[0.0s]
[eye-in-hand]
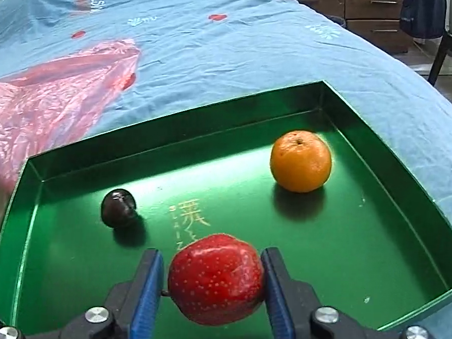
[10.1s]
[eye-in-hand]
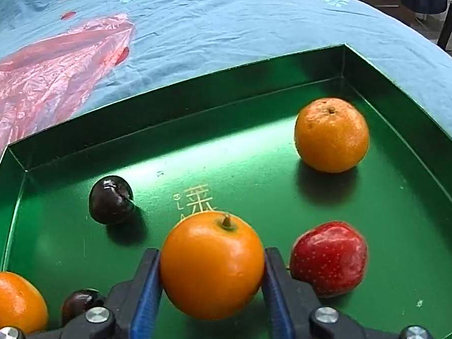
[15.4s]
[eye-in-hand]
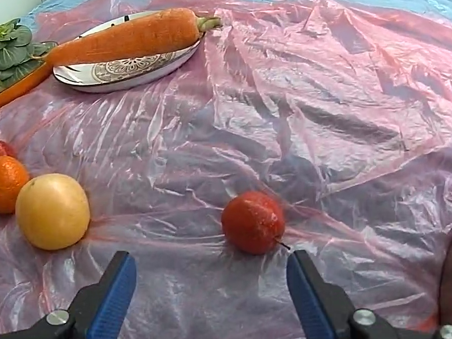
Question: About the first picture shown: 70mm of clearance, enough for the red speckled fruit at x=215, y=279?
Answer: yes

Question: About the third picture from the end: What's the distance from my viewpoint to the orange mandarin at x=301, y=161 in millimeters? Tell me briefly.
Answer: Depth: 200mm.

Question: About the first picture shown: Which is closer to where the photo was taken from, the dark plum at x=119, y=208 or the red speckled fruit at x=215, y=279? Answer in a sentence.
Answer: The red speckled fruit is nearer.

